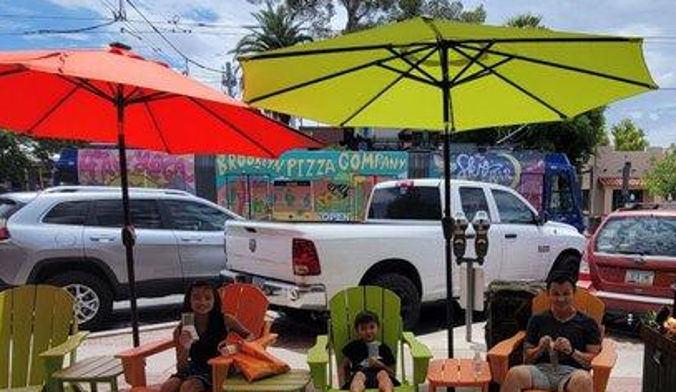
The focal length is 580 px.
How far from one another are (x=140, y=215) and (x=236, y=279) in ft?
7.09

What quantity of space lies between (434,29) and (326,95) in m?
1.19

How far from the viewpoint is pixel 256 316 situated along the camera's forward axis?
13.6 ft

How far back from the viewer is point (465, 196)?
7.51 metres

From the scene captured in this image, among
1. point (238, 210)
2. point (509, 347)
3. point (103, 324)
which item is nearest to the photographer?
point (509, 347)

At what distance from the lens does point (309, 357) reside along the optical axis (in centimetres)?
345

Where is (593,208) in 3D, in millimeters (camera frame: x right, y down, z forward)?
(17091, 856, 38991)

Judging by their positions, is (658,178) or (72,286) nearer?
(72,286)

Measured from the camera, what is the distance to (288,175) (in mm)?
14522

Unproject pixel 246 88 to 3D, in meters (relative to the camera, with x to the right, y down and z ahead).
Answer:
(-0.57, -0.66, 3.59)

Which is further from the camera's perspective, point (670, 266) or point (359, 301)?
point (670, 266)

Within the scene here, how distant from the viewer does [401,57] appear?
358 centimetres

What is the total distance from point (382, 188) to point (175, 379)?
4.76 meters

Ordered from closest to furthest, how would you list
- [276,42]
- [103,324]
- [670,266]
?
[670,266] < [103,324] < [276,42]

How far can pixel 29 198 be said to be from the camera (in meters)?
6.87

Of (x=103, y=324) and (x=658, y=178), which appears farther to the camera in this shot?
(x=658, y=178)

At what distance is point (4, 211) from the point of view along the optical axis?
6.76 metres

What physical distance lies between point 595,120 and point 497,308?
27843 millimetres

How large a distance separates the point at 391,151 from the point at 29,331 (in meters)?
11.4

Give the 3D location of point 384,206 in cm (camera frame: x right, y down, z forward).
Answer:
(62, 15, 769)

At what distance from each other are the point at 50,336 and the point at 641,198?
4361 centimetres

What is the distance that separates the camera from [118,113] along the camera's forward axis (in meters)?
4.06

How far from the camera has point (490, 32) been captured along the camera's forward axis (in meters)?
2.94
